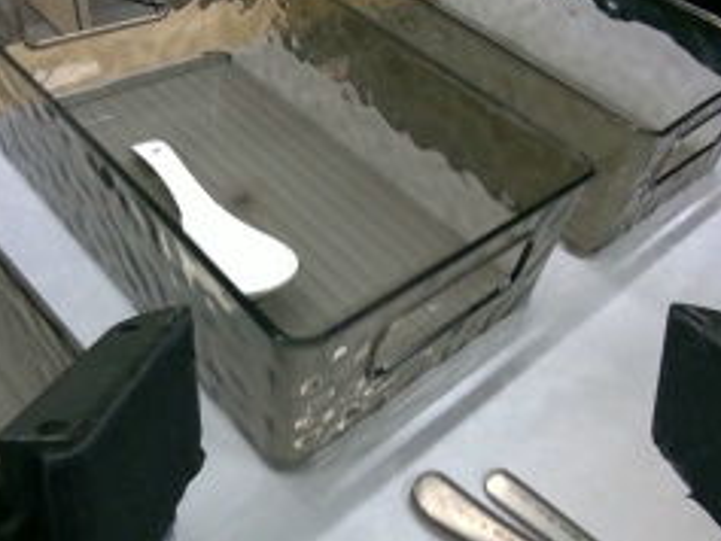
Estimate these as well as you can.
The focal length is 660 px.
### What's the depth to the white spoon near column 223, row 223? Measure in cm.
~29.6 centimeters

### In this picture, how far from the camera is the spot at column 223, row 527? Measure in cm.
~21.7 centimeters

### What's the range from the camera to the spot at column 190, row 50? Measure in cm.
~40.7 centimeters

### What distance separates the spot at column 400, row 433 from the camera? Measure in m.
~0.250 meters

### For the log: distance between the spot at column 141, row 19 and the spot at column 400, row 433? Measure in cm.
~27.5 centimeters

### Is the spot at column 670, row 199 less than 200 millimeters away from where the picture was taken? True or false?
false

